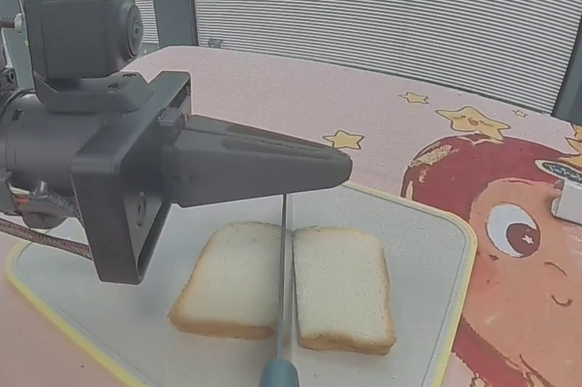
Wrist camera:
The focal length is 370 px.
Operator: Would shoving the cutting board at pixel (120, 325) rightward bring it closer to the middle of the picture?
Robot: yes
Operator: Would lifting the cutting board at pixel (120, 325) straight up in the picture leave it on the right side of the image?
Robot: no
